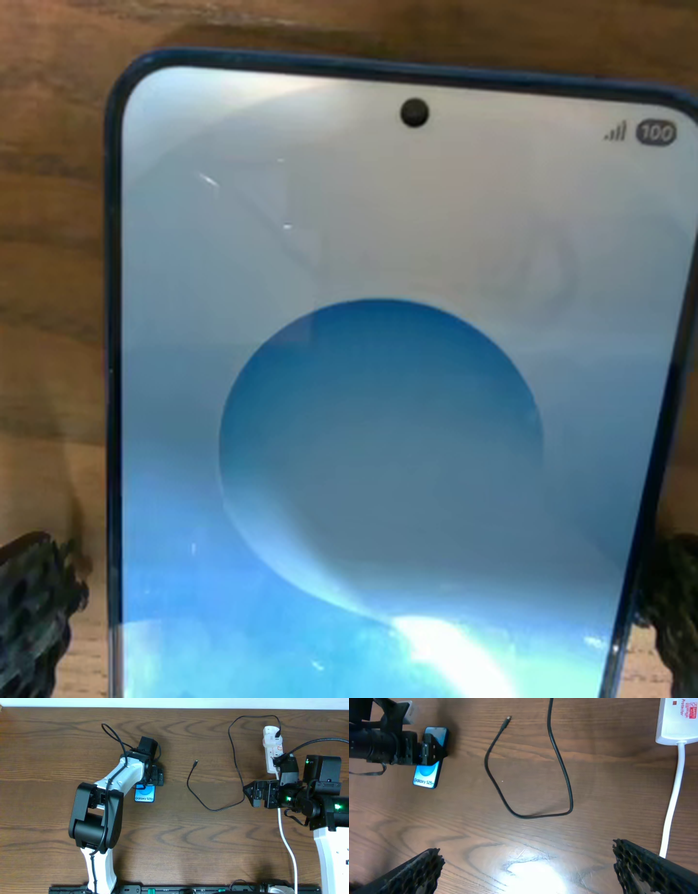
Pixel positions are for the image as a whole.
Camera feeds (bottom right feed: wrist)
(1) how far ahead along the gripper direction is the socket at x=676, y=719
Tell me briefly.
Solution: 0.225 meters in the pointing direction.
(2) how far ahead along the gripper direction is the charger at x=526, y=816
Tell me briefly.
Solution: 0.231 meters in the pointing direction.
(3) Relative to where the hand is now, is the socket at x=676, y=719 left or right? Tell me briefly.
Solution: right
(4) In the picture from the camera on the wrist, what's the up/down difference between the socket at x=676, y=719 and the gripper's direction line? Tell me briefly.
Solution: A correction of 0.064 meters up.
